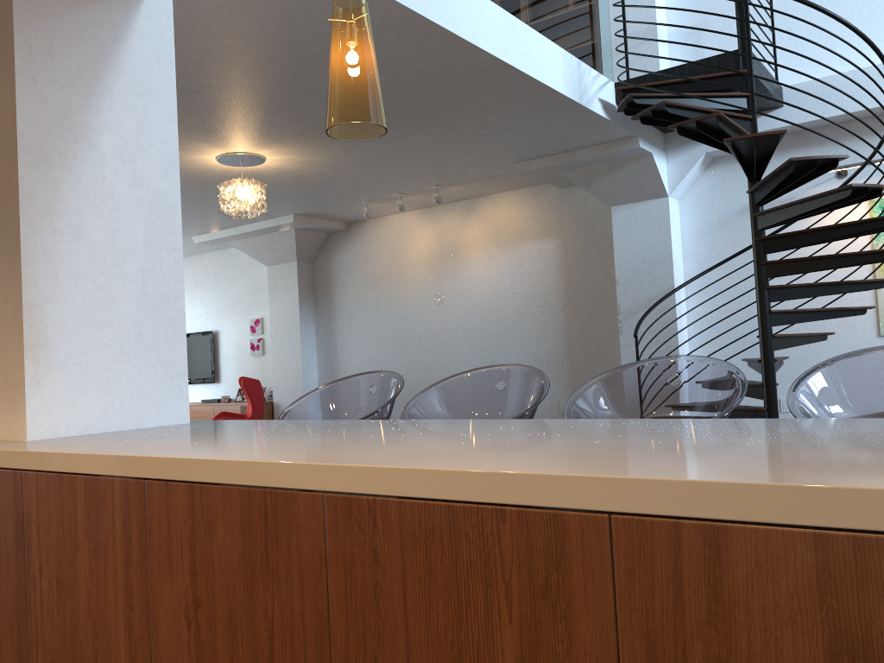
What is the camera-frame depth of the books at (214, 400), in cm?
1177.1
